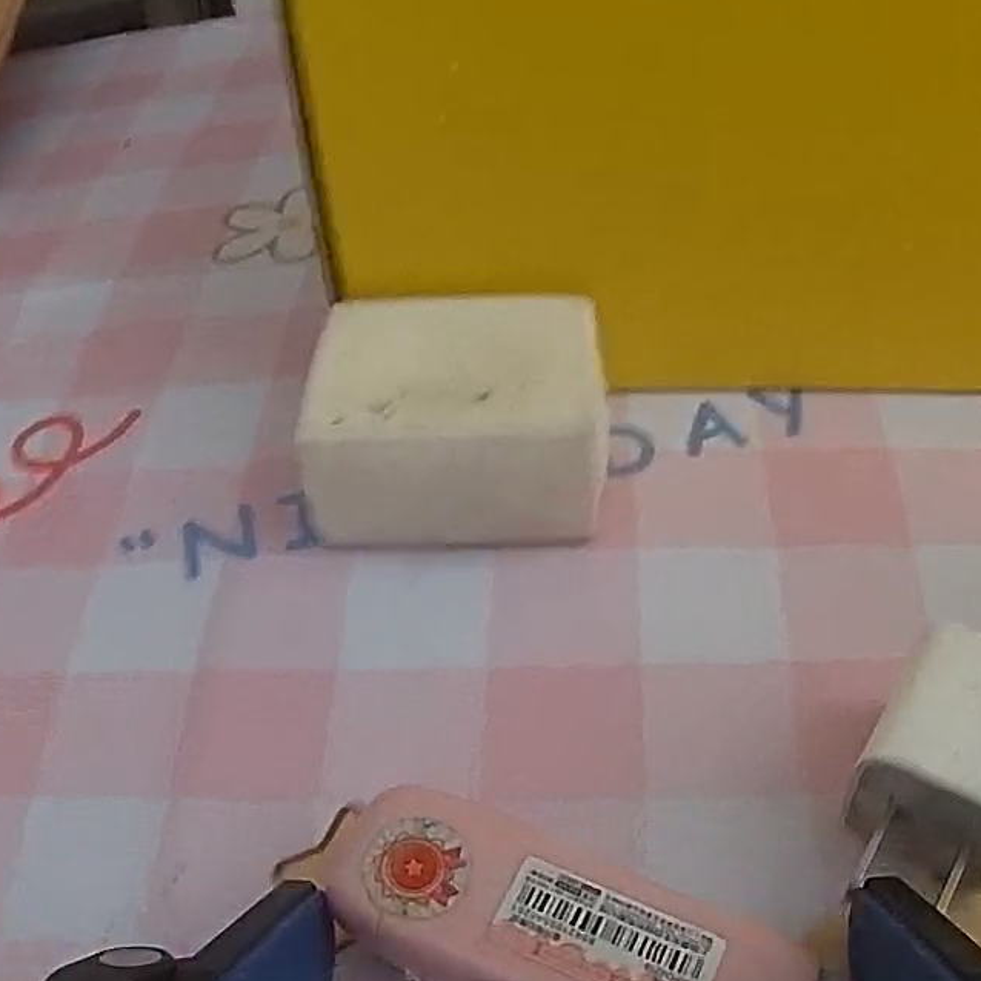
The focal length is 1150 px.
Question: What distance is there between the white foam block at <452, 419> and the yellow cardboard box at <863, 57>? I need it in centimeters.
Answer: ~9.3 centimeters

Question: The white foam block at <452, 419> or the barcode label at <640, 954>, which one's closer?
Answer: The barcode label

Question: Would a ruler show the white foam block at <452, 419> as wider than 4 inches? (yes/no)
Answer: No

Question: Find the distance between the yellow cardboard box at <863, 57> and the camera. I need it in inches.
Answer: ~6.7 inches

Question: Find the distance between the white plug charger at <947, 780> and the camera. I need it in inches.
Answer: ~5.9 inches

